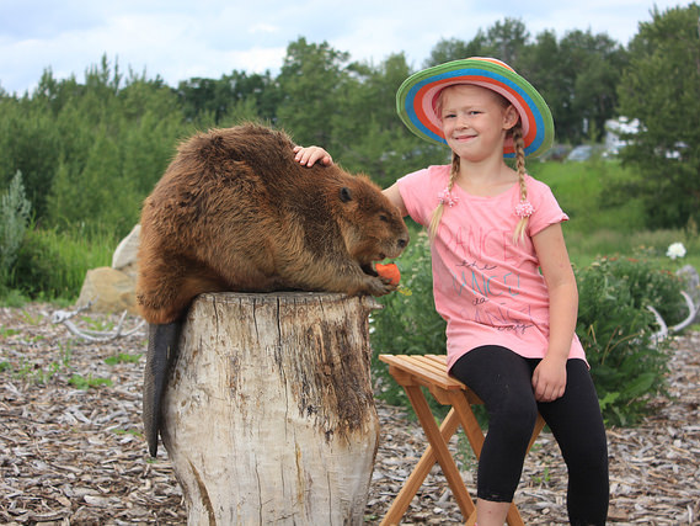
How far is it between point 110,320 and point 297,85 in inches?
480

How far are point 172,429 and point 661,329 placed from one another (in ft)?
16.9

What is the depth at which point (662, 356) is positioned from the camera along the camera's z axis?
455 centimetres

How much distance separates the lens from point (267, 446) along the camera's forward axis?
241 cm

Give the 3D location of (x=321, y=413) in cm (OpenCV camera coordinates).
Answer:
(-10, 52, 243)

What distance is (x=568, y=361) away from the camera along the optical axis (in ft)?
8.27

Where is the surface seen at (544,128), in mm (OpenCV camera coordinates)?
(747, -515, 2698)

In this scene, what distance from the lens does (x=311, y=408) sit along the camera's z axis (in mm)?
2428

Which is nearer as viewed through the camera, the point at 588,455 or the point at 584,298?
the point at 588,455

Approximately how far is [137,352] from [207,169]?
11.5 feet

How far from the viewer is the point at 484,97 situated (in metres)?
2.65

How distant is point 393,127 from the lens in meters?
18.3

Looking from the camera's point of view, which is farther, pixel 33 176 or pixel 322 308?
pixel 33 176

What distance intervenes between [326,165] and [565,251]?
0.99 metres

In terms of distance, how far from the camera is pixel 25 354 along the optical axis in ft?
16.8

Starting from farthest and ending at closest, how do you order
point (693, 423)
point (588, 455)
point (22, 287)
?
point (22, 287), point (693, 423), point (588, 455)

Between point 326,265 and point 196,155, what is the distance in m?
0.63

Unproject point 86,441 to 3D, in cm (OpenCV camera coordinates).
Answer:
(-136, 92, 364)

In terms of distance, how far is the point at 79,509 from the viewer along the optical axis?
2858mm

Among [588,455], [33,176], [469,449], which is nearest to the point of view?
[588,455]

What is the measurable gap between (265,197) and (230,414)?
2.57ft

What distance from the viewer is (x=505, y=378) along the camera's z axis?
2357 millimetres

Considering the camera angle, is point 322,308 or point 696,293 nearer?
point 322,308
